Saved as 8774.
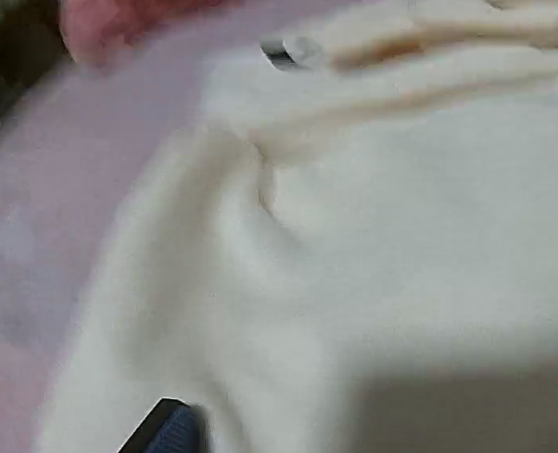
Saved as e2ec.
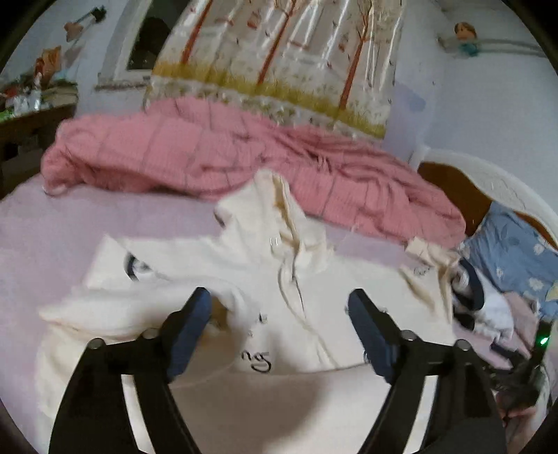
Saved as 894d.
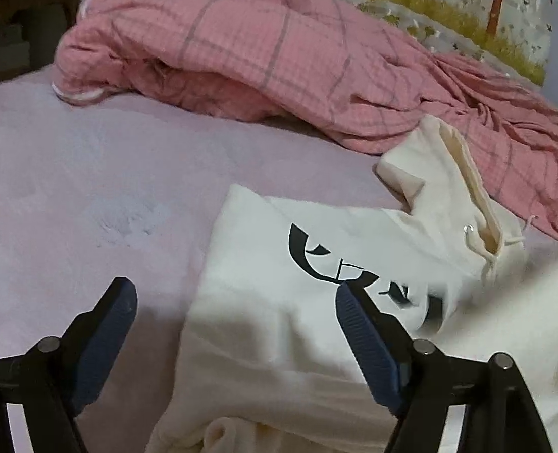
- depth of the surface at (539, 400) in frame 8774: 8.7 centimeters
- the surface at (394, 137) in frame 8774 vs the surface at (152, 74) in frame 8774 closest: The surface at (394, 137) in frame 8774
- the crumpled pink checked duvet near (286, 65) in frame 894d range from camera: 37.5 centimeters
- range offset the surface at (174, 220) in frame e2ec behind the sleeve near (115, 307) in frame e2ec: 21.4 centimeters
